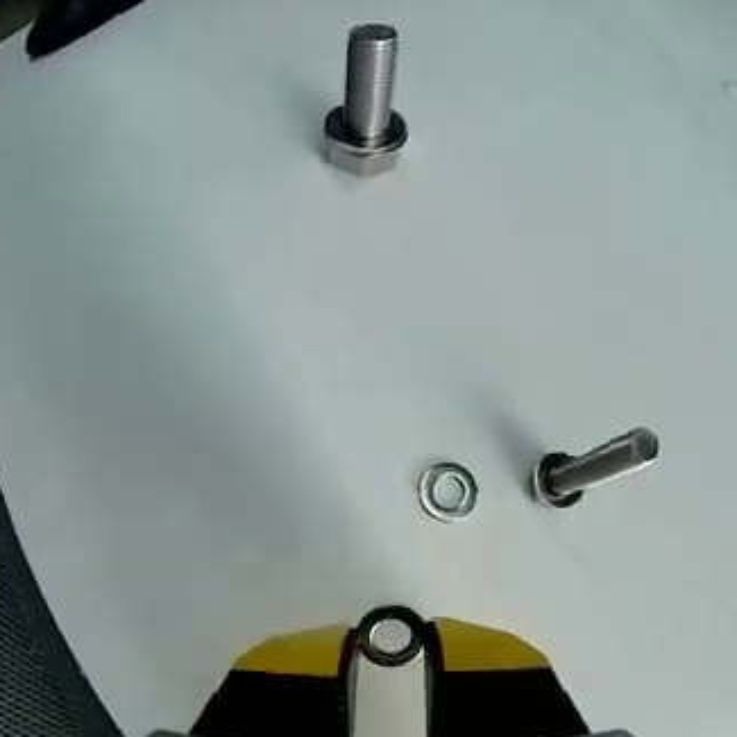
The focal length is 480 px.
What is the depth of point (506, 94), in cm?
22.5
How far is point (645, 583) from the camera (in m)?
0.15
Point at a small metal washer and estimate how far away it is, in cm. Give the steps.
Location: (441, 475)
Opposite edges: (418, 492), (477, 492)
Apparent size = 477 - 418 = 59 px
True size ≈ 2.0 cm
Distance = focal length · true size / apparent size = 480 · 2.0 / 59 = 16.3 cm
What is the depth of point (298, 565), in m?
0.15
